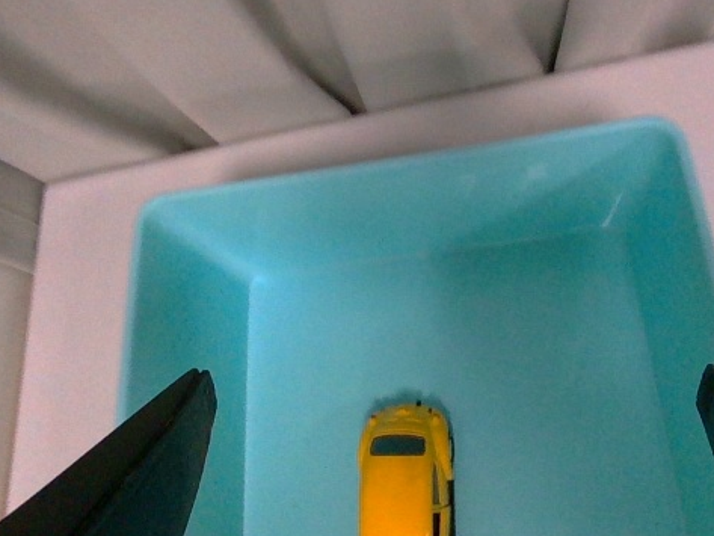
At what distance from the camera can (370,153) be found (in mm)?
384

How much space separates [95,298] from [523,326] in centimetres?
27.8

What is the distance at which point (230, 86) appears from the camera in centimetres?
33.3

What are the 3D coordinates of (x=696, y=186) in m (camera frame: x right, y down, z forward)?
(0.132, -0.032, 0.225)

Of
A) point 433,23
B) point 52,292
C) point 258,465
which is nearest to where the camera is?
point 433,23

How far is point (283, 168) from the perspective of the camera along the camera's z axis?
39.8 cm

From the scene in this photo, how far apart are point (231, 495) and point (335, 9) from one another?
10.09 inches

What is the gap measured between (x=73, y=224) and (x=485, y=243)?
0.288 meters

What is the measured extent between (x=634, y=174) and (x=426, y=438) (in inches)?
6.27

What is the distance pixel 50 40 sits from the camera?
30.4 cm

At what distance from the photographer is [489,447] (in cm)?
31.3

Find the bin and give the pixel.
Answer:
(189,314)

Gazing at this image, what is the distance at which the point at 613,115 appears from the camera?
35.0 centimetres

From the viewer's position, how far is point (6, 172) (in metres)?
0.416

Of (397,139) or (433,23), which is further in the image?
(397,139)

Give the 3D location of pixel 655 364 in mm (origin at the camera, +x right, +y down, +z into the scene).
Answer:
(150, 49, 295)

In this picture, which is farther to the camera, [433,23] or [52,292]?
[52,292]

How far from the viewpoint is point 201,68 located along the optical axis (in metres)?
0.314

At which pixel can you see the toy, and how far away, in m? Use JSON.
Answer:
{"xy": [406, 500], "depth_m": 0.275}
